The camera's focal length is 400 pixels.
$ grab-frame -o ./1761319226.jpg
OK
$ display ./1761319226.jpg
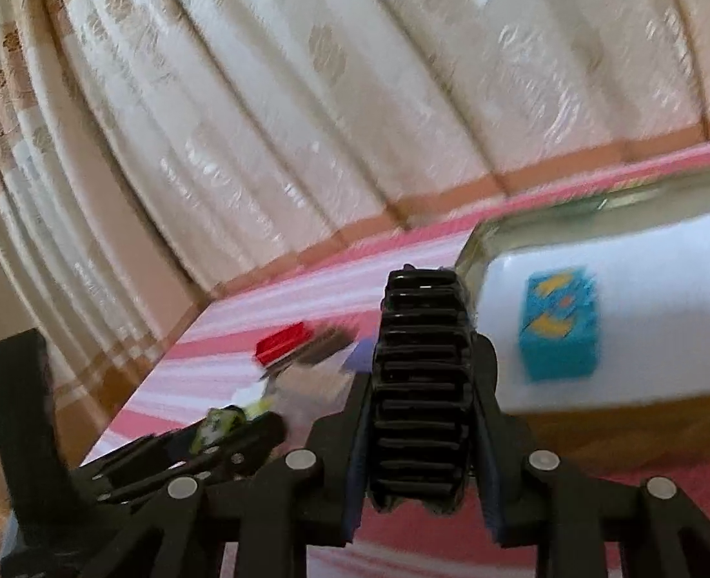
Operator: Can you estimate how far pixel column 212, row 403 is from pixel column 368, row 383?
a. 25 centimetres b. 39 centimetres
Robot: b. 39 centimetres
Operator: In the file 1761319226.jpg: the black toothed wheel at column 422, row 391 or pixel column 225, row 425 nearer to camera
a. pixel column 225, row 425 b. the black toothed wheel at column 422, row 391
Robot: b. the black toothed wheel at column 422, row 391
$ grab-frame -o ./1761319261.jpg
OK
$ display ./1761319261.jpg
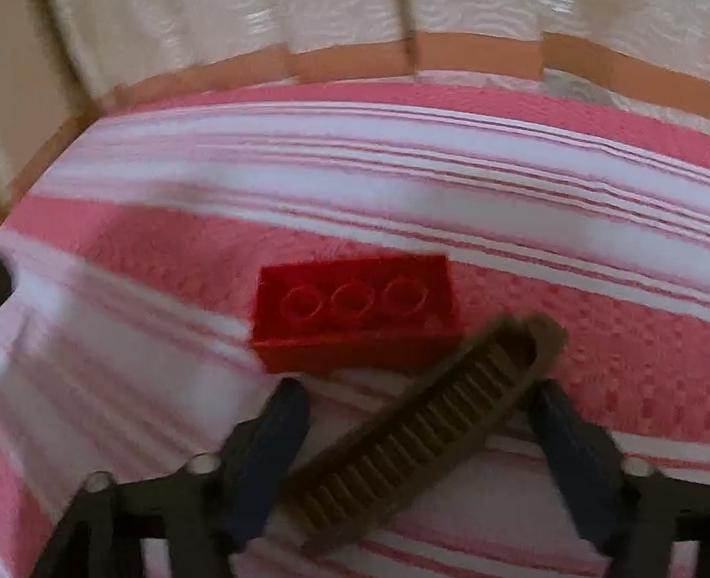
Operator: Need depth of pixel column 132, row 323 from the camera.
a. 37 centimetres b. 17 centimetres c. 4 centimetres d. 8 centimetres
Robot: b. 17 centimetres
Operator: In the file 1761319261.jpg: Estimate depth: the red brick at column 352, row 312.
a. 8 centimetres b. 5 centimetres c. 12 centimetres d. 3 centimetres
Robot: c. 12 centimetres
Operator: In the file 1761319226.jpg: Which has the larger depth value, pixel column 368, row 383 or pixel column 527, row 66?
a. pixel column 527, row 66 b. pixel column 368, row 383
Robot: a. pixel column 527, row 66
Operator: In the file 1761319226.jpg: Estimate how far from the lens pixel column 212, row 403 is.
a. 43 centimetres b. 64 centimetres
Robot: a. 43 centimetres
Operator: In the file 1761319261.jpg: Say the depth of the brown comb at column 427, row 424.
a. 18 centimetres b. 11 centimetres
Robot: b. 11 centimetres
